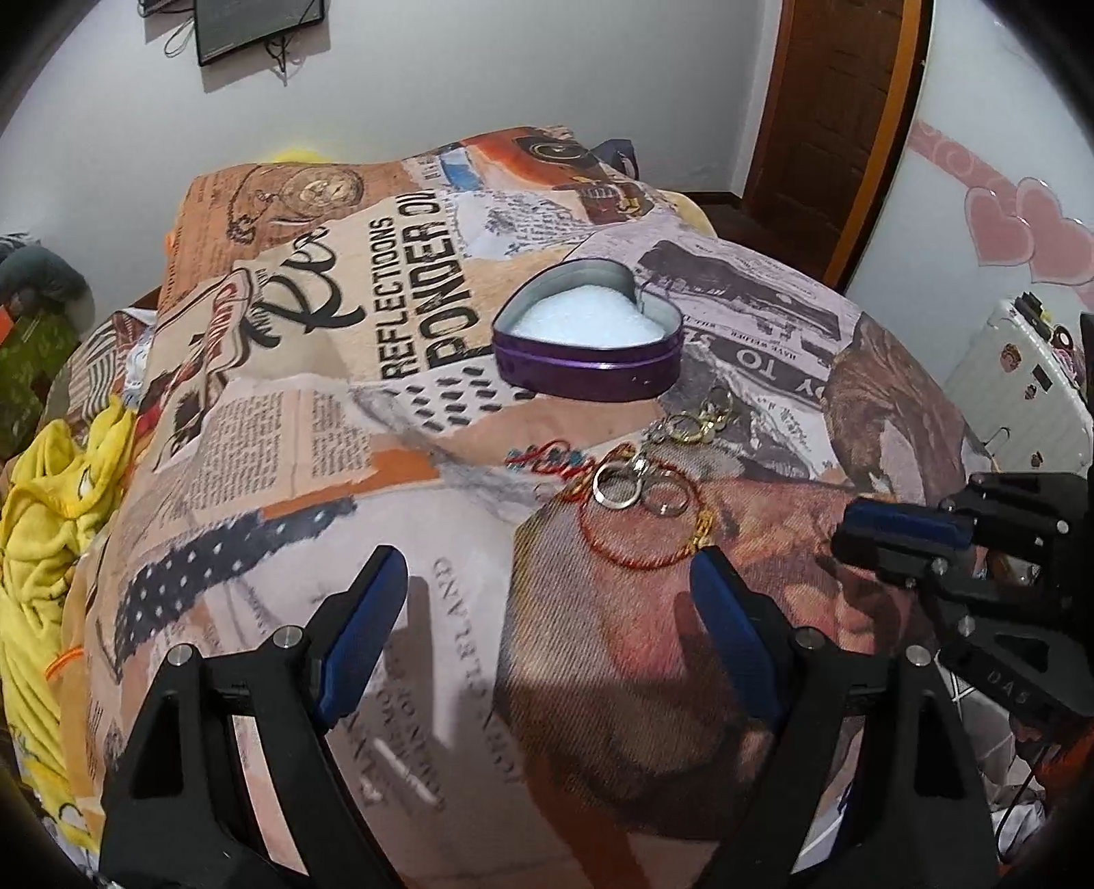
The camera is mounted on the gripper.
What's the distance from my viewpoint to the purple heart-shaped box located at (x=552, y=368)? 20.8 cm.
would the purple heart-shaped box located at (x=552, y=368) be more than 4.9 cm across Yep.
